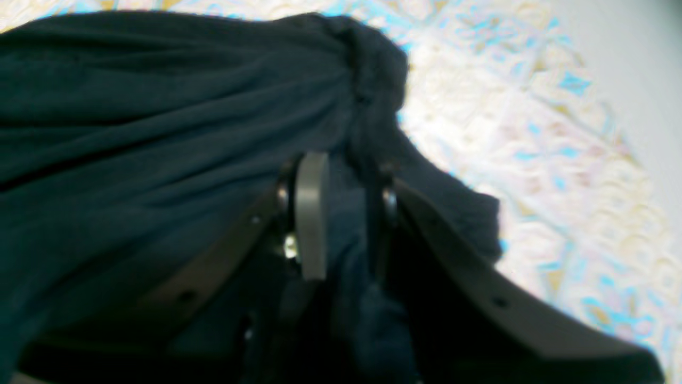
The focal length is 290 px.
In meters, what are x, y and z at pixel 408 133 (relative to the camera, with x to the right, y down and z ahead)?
(0.051, -0.044, 0.217)

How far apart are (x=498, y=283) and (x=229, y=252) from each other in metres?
0.061

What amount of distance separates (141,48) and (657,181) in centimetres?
40.6

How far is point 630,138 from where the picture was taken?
24.7 cm

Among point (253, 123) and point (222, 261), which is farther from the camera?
point (253, 123)

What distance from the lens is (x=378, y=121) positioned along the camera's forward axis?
7.71 inches

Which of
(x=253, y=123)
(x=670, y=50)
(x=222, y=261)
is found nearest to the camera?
(x=222, y=261)

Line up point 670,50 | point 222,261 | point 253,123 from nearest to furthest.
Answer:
point 222,261 → point 253,123 → point 670,50

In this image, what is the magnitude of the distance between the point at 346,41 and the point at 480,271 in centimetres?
21.6

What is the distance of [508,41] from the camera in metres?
0.273

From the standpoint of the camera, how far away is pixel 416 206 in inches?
3.48

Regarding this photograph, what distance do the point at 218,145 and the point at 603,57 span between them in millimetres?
364

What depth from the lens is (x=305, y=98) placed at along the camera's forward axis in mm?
193

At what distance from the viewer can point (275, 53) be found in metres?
0.219

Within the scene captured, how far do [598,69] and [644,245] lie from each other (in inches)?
6.70

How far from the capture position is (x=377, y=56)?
0.742ft

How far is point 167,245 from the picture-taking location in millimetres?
149

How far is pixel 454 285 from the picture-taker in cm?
6.1

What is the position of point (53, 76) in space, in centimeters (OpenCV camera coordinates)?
(-17.7, -7.1, 17.6)

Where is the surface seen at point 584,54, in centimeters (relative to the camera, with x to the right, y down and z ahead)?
(23.7, -13.4, 28.0)

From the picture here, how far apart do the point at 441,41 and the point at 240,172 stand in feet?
0.700

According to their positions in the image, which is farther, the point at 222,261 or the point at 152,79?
the point at 152,79

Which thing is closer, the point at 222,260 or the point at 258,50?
the point at 222,260
